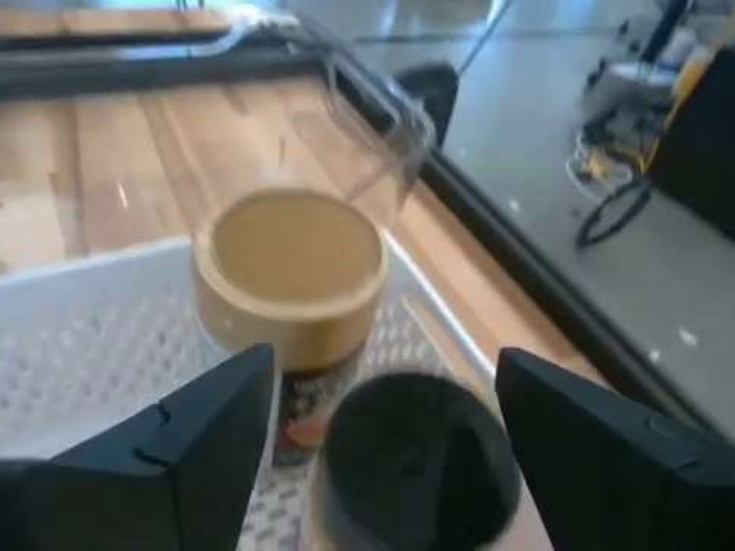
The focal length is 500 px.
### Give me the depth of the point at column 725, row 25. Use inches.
around 107.1 inches

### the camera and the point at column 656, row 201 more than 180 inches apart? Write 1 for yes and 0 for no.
0

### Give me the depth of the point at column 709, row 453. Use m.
around 0.062 metres

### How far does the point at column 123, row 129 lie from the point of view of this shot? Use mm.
around 368 millimetres

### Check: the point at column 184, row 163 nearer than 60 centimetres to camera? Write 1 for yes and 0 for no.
1

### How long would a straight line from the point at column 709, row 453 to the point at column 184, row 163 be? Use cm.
around 35.4 centimetres

